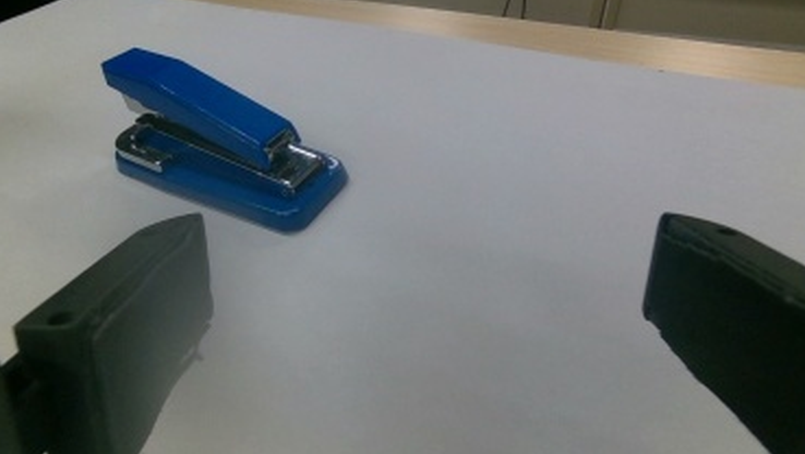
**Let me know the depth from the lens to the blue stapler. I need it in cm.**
~23.6 centimeters

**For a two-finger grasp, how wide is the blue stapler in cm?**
~5.8 centimeters

